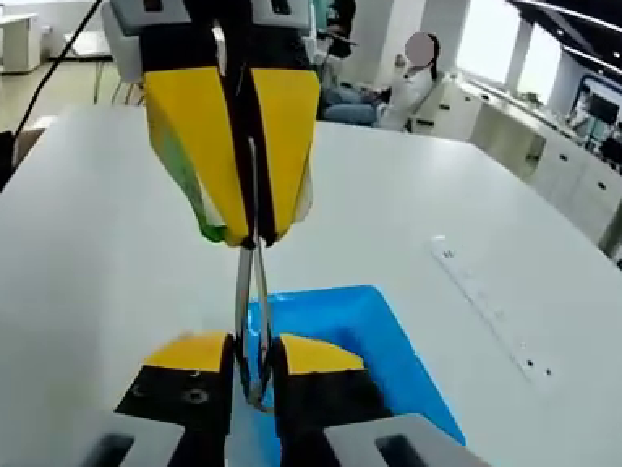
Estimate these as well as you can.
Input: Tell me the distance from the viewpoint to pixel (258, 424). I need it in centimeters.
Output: 22.2 centimeters.
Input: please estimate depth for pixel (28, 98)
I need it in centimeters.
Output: 202.9 centimeters.
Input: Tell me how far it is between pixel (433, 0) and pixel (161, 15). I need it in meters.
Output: 4.140 meters.
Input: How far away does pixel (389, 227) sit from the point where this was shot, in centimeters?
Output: 48.4 centimeters.
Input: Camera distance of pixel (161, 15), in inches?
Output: 3.3 inches.
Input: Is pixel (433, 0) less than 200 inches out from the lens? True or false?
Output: True.
